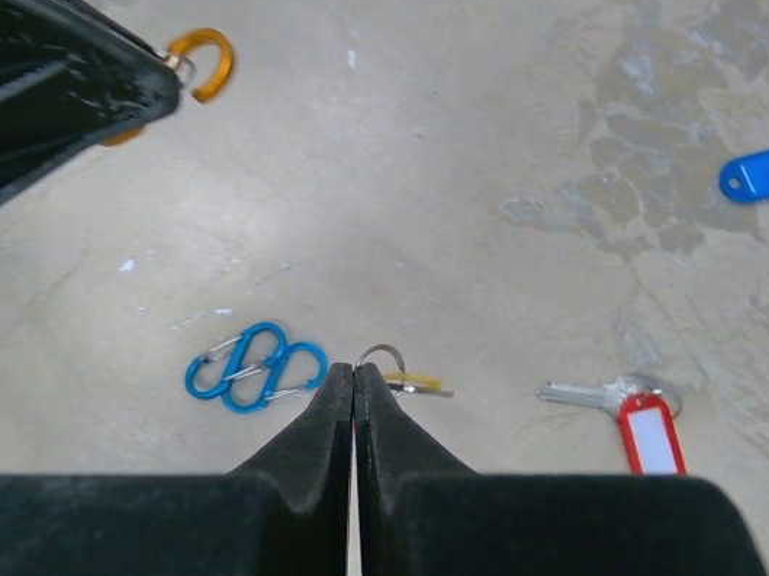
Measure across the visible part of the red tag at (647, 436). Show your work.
Actual span: about 2.3 cm
Endpoints: (623, 443), (675, 429)
Span in pixels = sqrt((675 - 623)^2 + (443 - 429)^2) = 54 px
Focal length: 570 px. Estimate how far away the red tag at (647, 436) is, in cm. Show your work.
Distance = focal length * actual span / span in pixels = 570 * 2.3 / 54 = 24.3 cm
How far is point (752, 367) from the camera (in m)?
0.251
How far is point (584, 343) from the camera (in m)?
0.259
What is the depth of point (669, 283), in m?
0.258
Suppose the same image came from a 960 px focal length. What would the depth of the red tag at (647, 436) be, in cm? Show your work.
Distance = focal length * actual span / span in pixels = 960 * 2.3 / 54 = 40.9 cm
